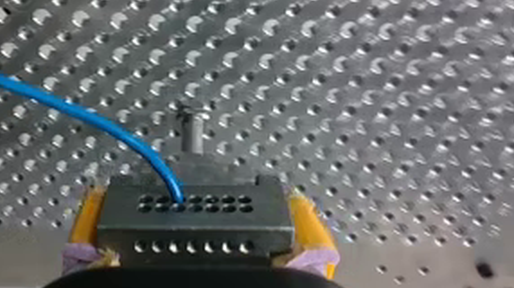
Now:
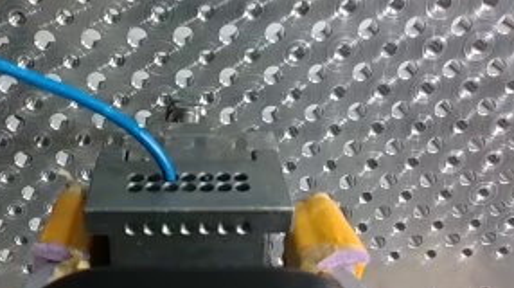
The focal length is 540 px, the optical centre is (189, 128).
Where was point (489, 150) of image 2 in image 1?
[433, 159]
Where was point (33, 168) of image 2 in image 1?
[34, 146]
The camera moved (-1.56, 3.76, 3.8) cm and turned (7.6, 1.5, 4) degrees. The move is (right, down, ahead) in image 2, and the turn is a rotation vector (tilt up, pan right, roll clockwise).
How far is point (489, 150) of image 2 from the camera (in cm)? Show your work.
Same point in image 1: (433, 159)
Lens distortion: small
Corrected for the turn = (433, 159) rotated by (-7.6, -1.5, -4) degrees = (424, 214)
Parallax in x = 424 - 489 = -65 px
Pixels from centre = 424 - 189 = 235 px
Depth = (focal length × move right - pixels from centre × move ahead) / parallax = (540 × (-1.56) - 235 × 3.8) / (-65) = (-842.4 - 893) / (-65) = -1735.4 / (-65) = 26.7 cm
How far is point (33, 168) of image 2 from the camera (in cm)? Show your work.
Same point in image 1: (34, 146)
Lens distortion: small
Corrected for the turn = (34, 146) rotated by (-7.6, -1.5, -4) degrees = (20, 230)
Parallax in y = 230 - 168 = 62 px
Pixels from centre = 230 - 128 = 102 px
Depth = (focal length × move down - pixels from centre × move ahead) / parallax = (540 × 3.76 - 102 × 3.8) / 62 = (2030.4 - 387.6) / 62 = 1642.8 / 62 = 26.5 cm
